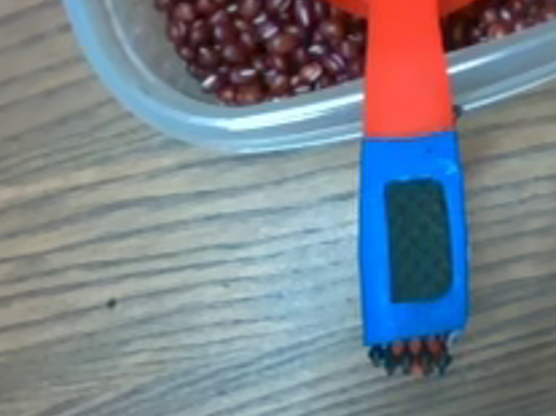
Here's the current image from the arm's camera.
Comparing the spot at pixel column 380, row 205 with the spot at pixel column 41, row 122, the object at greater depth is the spot at pixel column 41, row 122.
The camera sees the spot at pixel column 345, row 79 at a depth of 25.2cm.
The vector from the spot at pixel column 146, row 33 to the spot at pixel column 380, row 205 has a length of 8.6cm.
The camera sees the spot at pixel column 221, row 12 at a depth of 25.1cm.
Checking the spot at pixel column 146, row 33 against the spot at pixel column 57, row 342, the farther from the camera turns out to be the spot at pixel column 57, row 342.
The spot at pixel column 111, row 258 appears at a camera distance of 29.0cm.
